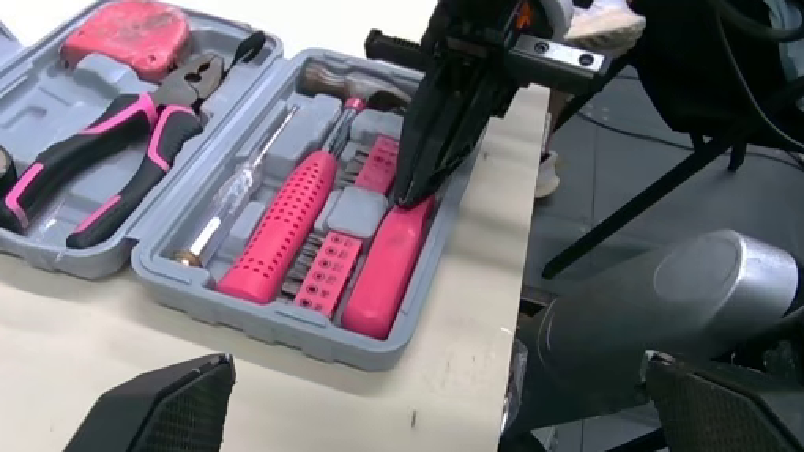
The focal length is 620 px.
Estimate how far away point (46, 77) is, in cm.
32.3
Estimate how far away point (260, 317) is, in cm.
23.5
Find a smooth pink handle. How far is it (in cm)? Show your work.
Pixel: (387, 262)
Opposite edges: (367, 253), (412, 272)
Size in the image = √((412 − 367)² + (272 − 253)²) = 49 px
True size ≈ 2.1 cm
Depth = focal length × true size ÷ size in the image = 620 × 2.1 ÷ 49 = 26.6 cm
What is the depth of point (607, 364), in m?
0.43
